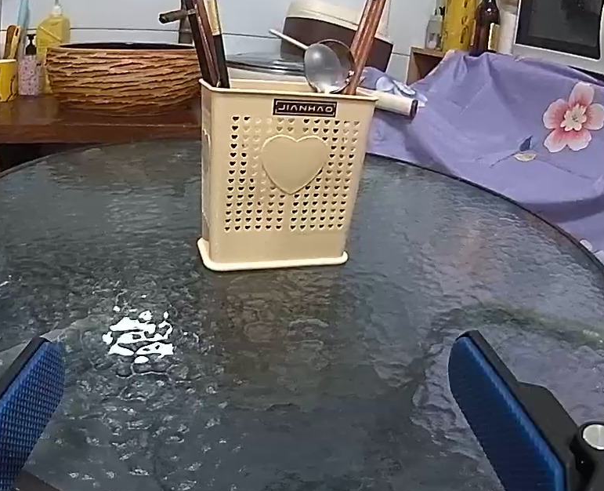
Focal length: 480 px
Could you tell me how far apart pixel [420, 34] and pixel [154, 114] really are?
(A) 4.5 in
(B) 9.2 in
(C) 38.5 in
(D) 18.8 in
(C)

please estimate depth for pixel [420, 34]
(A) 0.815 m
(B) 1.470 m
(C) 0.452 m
(B)

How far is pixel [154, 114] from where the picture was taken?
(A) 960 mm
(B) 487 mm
(A)

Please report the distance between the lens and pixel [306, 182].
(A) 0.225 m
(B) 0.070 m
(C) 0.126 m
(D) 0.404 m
(D)

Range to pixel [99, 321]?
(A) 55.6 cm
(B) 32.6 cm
(B)

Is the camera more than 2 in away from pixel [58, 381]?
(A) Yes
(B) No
(A)

